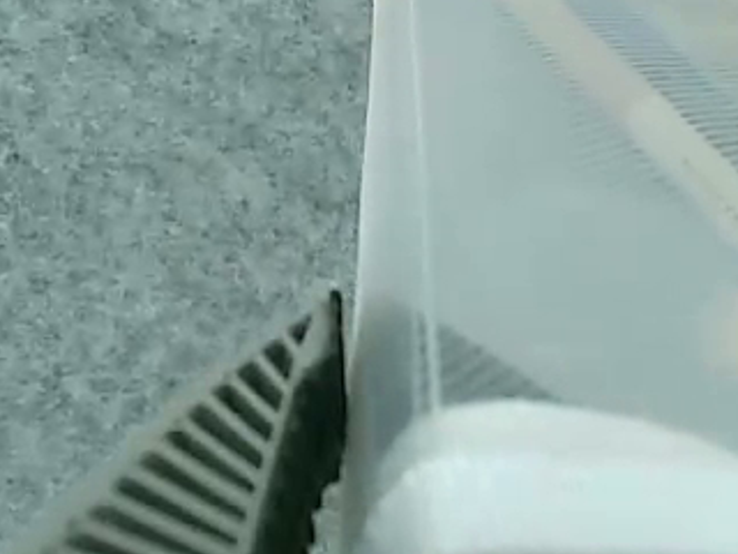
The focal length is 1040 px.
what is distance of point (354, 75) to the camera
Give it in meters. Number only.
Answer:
0.253
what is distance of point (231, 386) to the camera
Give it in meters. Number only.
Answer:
0.116
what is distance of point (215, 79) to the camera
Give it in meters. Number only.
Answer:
0.250
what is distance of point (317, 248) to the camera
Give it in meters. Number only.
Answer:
0.253
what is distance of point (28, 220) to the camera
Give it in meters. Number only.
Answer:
0.247
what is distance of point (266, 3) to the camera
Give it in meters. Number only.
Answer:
0.251
